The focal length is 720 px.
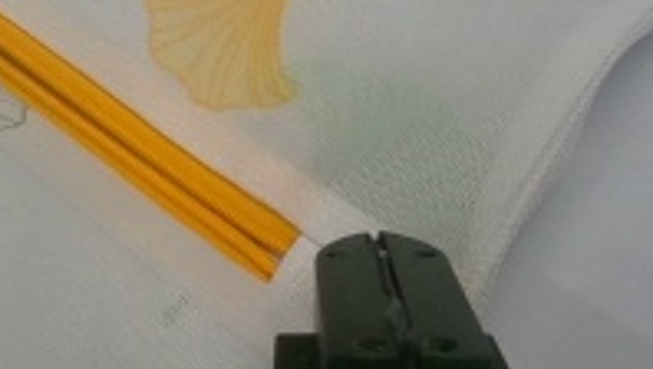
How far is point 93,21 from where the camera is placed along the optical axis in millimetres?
143

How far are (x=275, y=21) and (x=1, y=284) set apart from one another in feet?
0.212

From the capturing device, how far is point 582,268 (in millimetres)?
109

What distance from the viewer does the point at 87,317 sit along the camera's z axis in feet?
0.335

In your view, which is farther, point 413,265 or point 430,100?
point 430,100

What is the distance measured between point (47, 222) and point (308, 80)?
0.155ft

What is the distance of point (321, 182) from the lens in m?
0.105

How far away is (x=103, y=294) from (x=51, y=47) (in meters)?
0.055

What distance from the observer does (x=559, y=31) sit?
12.3 centimetres

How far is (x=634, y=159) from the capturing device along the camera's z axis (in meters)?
0.116

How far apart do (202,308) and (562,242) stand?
0.182ft

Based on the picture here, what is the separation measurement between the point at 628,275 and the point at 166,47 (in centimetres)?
8.8

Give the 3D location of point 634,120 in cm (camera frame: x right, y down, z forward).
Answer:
(5.1, -1.0, 12.0)

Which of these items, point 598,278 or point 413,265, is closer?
point 413,265

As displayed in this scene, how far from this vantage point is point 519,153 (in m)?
0.104

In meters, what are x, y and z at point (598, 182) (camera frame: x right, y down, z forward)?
(0.043, 0.000, 0.115)

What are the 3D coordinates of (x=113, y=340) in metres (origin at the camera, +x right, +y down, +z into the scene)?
(-0.030, 0.022, 0.100)

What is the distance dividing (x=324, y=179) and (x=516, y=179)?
2.7 cm

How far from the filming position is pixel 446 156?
10.3 cm

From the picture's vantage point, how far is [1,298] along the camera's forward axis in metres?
0.107

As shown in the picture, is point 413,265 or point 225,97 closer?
point 413,265
